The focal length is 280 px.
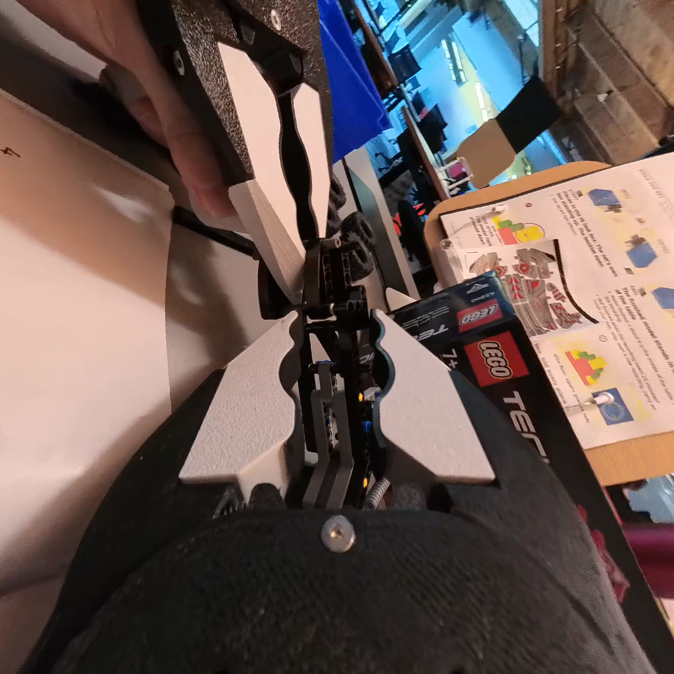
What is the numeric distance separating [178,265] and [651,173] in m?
0.50

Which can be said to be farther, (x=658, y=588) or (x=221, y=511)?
(x=658, y=588)

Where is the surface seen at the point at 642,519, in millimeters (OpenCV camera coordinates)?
(1958, 1166, 1812)

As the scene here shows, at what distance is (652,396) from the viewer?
263 mm

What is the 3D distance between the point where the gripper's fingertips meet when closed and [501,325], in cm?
11.4

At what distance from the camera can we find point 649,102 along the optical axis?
3962 mm

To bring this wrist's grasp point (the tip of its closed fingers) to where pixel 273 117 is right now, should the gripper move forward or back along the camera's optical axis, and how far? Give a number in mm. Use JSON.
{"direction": "back", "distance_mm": 36}

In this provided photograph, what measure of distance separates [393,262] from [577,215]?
0.26 metres

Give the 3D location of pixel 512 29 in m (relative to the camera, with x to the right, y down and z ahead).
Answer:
(2.947, -5.166, 4.753)

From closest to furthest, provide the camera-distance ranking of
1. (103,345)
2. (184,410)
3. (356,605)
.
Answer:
(356,605) → (184,410) → (103,345)

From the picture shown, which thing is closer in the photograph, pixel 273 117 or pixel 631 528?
pixel 273 117

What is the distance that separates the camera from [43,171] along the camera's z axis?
0.414 ft

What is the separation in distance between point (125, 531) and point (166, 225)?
16.4 centimetres

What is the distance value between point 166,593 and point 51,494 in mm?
67

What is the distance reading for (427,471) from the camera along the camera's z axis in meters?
0.06

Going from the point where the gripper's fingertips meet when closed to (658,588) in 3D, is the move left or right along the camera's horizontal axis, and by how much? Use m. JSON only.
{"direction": "right", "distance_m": 0.301}

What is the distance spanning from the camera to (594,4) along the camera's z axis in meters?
4.21

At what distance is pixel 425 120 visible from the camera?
3884mm

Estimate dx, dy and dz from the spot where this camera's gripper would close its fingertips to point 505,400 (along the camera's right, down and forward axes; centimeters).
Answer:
(11.0, 5.5, 3.2)

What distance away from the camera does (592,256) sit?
30.7 centimetres

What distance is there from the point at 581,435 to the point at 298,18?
0.36 meters

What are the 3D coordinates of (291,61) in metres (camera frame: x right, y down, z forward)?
(-0.020, -0.121, 0.124)

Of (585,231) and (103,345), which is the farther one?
(585,231)

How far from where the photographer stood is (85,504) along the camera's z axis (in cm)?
8.6

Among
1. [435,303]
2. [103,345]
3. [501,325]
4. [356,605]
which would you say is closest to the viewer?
[356,605]

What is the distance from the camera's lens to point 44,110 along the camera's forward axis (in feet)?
0.45

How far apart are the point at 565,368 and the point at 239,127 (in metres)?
0.33
